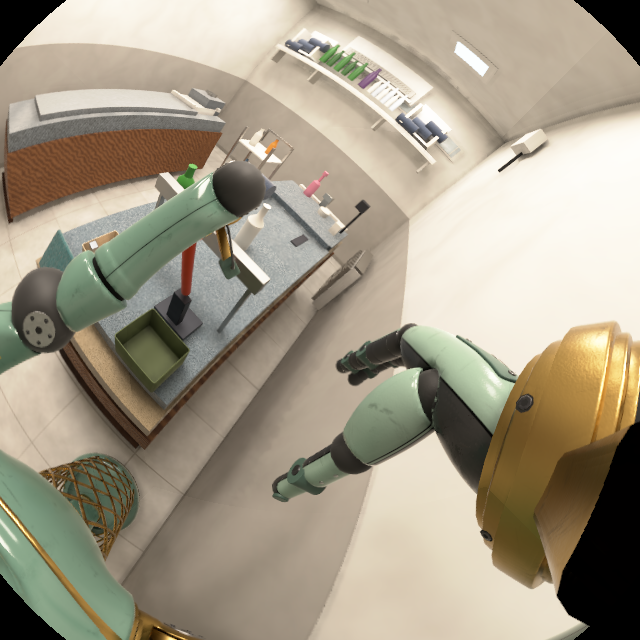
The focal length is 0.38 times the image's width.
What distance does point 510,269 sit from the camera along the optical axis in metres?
0.481

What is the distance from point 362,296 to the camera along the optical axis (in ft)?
4.998

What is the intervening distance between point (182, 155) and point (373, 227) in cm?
256.9

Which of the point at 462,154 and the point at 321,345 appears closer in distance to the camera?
the point at 321,345

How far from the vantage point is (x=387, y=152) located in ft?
8.358

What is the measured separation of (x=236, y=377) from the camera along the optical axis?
5.281 feet

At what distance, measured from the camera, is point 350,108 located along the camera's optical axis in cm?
235.4

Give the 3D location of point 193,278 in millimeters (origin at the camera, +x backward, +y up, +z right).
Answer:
(-795, 149, -454)

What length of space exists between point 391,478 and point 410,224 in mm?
2655

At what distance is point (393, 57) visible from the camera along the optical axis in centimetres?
167.5

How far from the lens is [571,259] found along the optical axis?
0.303 meters

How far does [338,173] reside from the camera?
2904 mm

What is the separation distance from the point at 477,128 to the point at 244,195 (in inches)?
137.46

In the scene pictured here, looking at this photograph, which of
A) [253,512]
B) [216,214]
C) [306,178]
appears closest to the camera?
[216,214]

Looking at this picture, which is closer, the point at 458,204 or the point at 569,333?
the point at 569,333

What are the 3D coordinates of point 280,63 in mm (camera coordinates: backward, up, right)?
(-2149, 3739, -576)

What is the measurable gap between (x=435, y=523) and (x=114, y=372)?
0.799m

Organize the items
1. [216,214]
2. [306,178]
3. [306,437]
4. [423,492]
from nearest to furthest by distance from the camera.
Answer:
[216,214]
[423,492]
[306,437]
[306,178]

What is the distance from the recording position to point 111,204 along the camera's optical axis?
144.0 cm

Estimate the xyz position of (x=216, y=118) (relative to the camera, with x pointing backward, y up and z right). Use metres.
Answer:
(-1.929, 2.255, -1.158)

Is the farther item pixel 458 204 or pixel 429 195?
pixel 429 195

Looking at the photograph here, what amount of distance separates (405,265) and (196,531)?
1569 millimetres

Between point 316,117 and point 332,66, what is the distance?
858mm
